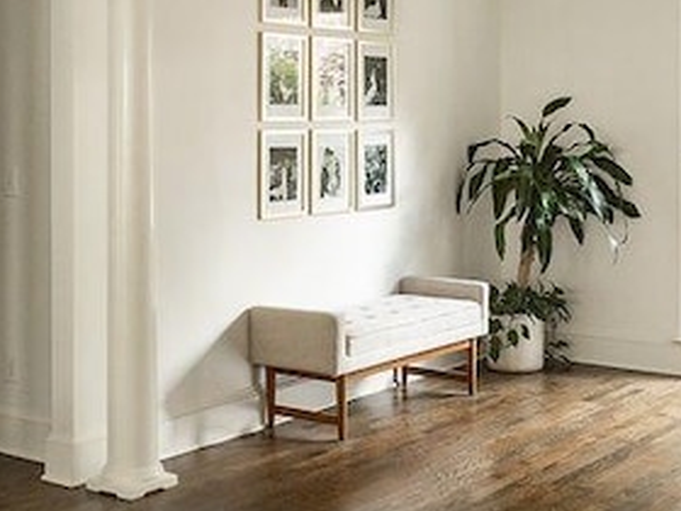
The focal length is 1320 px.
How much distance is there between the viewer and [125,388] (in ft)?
16.1

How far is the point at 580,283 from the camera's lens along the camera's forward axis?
7443mm

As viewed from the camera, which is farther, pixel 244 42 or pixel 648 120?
pixel 648 120

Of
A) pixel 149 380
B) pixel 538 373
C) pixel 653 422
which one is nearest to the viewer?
pixel 149 380

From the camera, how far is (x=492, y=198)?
7.41 m

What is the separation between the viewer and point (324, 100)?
245 inches

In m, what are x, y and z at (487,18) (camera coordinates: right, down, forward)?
(0.84, -1.35, 7.48)

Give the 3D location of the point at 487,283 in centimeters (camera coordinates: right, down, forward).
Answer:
(82, 15, 740)

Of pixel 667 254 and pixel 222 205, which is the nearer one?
pixel 222 205

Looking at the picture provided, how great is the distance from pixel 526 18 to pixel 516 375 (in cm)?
204

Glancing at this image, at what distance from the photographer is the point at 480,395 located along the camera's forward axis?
6607 millimetres

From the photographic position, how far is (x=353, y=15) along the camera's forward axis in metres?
6.37

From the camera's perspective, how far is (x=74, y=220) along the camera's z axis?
5077 millimetres

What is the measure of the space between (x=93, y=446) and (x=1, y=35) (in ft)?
5.70

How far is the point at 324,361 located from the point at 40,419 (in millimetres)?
1187

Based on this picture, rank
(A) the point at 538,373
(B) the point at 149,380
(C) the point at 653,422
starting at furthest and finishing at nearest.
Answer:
(A) the point at 538,373, (C) the point at 653,422, (B) the point at 149,380

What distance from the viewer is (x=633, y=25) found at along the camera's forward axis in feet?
23.3

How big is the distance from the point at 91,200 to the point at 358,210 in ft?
5.89

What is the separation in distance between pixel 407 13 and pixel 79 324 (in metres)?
2.66

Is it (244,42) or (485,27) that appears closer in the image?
(244,42)

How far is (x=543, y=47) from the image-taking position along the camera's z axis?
24.4 feet

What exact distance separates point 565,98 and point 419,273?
51.1 inches

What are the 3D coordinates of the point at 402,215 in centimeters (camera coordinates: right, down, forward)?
(32, -21, 688)
